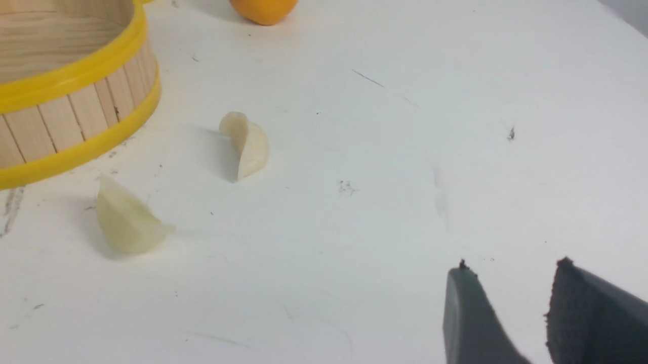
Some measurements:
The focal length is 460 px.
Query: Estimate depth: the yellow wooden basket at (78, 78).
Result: About 28.8 centimeters
